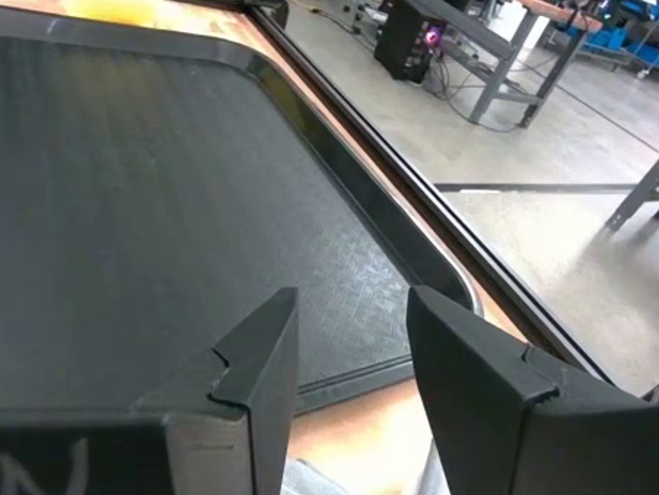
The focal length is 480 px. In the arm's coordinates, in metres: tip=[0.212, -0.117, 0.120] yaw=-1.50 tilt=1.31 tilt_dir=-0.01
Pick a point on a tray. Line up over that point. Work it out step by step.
Tray: at (75, 190)
Where the gripper would land: below the image
Offset right in the image ≈ -0.141 m
Offset up in the image ≈ 0.188 m
Image right, in the arm's axes = (cos(yaw), sin(yaw)) = (cos(-1.50), sin(-1.50)) = (0.071, -0.997)
Image up, in the arm's axes = (-sin(yaw), cos(yaw)) = (0.997, 0.071)
Move = offset right * image right + offset up * image up = -0.141 * (0.071, -0.997) + 0.188 * (0.997, 0.071) = (0.177, 0.154) m
Target = tip + move = (0.212, -0.117) + (0.177, 0.154) = (0.389, 0.037) m
Distance to move = sqrt(0.177^2 + 0.154^2) = 0.235 m
Lined up to begin with (within 0.02 m)? 0.235 >= 0.02, so no
